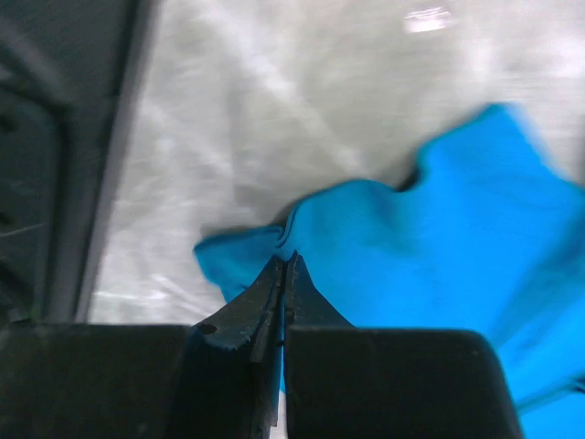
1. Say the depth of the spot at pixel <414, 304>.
Roughly 17.0 cm.
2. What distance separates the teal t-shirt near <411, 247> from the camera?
It's about 14.8 cm away.
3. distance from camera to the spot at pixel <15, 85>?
Roughly 11.0 cm.
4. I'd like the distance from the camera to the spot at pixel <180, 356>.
3.2 cm from the camera.
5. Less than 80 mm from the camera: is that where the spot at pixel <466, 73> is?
no
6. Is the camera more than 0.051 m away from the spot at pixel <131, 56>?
yes
